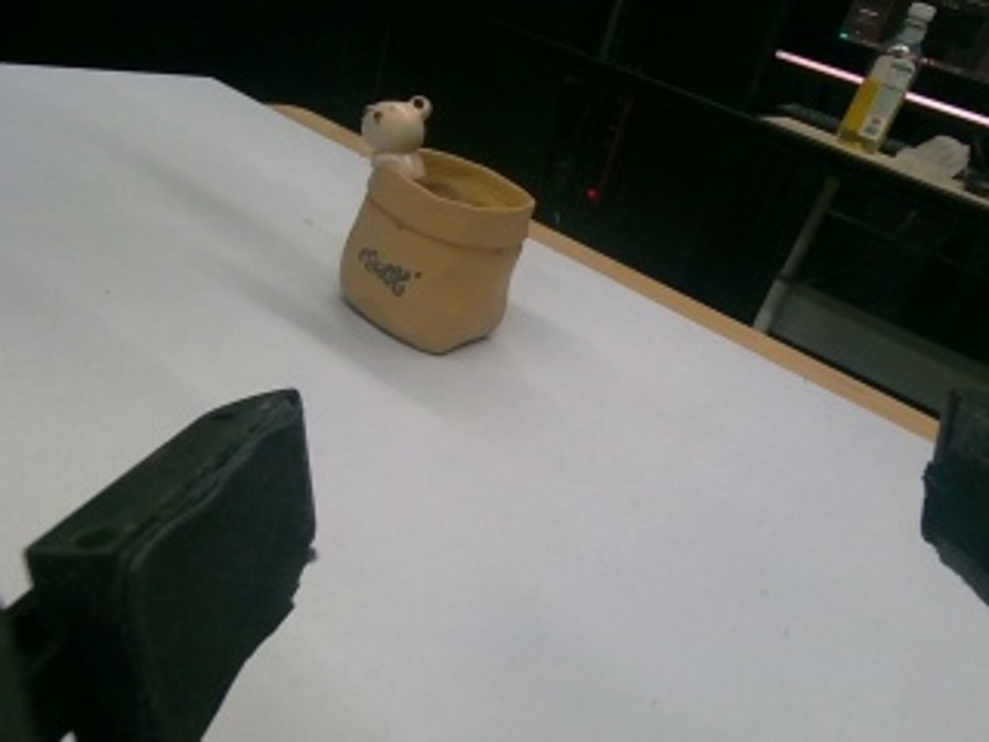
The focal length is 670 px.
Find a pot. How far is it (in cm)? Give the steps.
Position in the image: (434, 264)
Edges: (357, 214), (522, 239)
Apparent size = √((522 - 357)² + (239 - 214)²) = 167 px
True size ≈ 7.9 cm
Depth = focal length · true size / apparent size = 670 · 7.9 / 167 = 31.7 cm
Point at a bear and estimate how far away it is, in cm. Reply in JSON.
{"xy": [400, 131], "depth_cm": 29.6}
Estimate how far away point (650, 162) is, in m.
1.859
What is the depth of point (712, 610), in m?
0.233
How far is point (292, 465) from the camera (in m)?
0.081
